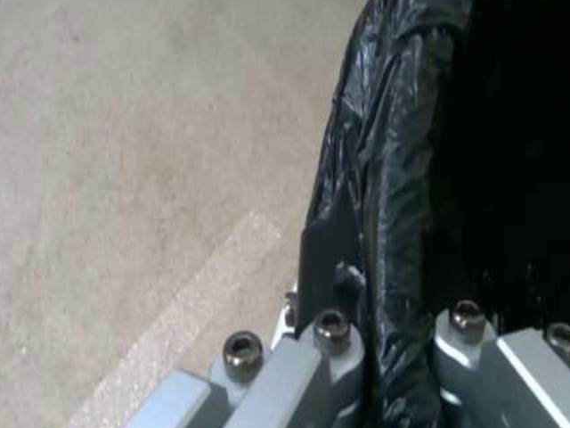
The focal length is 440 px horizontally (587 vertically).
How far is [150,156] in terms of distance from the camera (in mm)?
526

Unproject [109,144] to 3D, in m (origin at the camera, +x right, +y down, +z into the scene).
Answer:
(-0.214, -0.063, 0.550)

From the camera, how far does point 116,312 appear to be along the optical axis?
0.445m

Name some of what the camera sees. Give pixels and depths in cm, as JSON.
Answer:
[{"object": "black bag", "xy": [391, 193], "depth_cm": 11.6}]

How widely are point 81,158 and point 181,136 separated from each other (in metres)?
0.129

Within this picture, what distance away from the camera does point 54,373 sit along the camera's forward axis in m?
0.430

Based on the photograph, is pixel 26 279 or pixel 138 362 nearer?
pixel 138 362

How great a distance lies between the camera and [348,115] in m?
0.147

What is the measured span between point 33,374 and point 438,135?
445 millimetres

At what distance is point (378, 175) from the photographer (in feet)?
0.399

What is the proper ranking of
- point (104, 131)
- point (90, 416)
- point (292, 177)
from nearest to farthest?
point (90, 416), point (292, 177), point (104, 131)

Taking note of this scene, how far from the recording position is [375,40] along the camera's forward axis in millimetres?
142

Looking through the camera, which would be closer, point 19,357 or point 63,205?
point 19,357

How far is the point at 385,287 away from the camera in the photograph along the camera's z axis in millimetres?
108

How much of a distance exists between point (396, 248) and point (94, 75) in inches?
23.59

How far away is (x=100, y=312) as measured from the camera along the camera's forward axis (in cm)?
44.9

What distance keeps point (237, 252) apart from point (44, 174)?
27.6 cm

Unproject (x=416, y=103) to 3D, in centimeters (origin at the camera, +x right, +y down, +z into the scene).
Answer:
(3.7, -2.3, 12.2)
